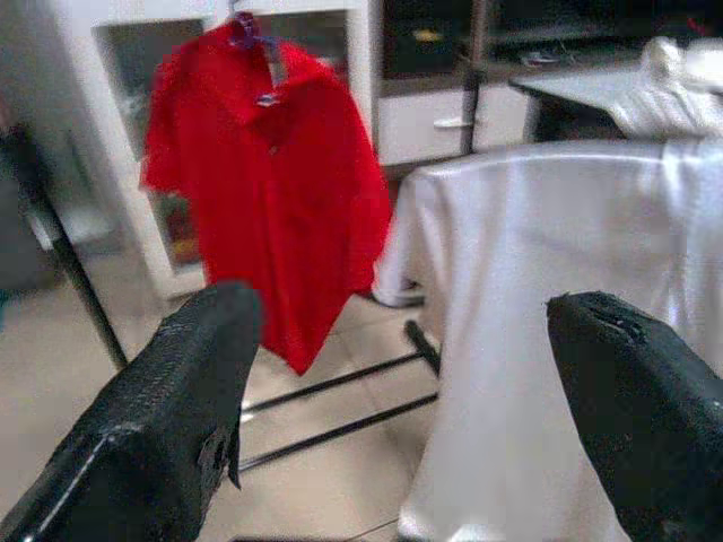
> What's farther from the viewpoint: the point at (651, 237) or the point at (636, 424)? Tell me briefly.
The point at (651, 237) lies farther out.
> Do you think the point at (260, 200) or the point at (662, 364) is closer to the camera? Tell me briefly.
It looks like the point at (662, 364) is nearer.
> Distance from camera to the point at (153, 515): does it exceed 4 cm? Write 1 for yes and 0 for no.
1
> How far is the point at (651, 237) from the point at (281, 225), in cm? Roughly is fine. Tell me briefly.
Best guess: 53 cm.
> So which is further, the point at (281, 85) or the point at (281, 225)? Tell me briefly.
It's the point at (281, 225).
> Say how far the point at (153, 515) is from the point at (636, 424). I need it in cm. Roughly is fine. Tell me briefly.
It comes to 7 cm.
